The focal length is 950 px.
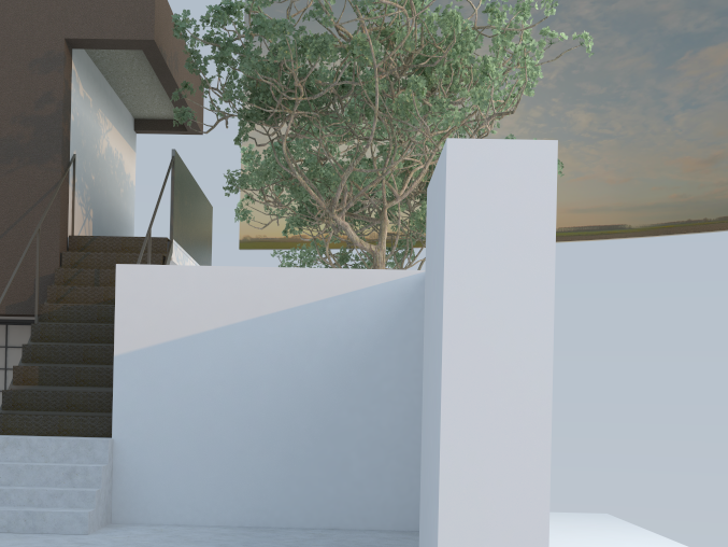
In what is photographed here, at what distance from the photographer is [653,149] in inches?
813

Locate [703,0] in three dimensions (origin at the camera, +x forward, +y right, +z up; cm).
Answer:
(2055, 690, 547)

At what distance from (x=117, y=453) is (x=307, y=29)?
1708cm

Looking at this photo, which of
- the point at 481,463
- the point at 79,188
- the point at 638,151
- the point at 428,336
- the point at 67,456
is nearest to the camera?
the point at 481,463

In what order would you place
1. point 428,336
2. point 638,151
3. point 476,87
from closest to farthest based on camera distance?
1. point 428,336
2. point 476,87
3. point 638,151

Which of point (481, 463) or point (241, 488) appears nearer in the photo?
point (481, 463)

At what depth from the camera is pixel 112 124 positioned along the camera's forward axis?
12.9m

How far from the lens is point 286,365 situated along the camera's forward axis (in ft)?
26.8

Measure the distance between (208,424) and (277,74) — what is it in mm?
3782

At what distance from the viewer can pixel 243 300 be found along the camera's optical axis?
8.22 m

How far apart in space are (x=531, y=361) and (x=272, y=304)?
433cm

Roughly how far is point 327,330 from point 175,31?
385cm

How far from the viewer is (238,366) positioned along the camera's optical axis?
8.14 m

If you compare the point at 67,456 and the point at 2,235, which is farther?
the point at 2,235

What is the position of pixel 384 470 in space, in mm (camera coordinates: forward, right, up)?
(8051, 180, -1683)

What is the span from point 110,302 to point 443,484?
21.4 ft

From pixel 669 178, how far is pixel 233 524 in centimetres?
1505

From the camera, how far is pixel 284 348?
26.8 ft

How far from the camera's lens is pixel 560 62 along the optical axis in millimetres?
21779

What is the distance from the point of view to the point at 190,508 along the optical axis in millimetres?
7966

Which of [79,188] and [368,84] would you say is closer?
[368,84]

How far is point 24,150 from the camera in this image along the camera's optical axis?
415 inches

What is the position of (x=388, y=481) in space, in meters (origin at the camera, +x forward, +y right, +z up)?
(8.04, 0.22, -1.78)
